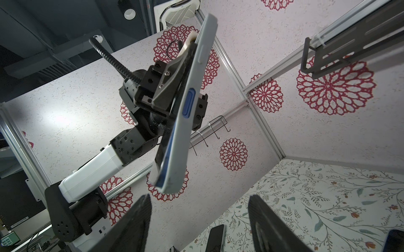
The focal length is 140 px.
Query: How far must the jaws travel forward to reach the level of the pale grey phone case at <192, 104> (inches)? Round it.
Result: 1
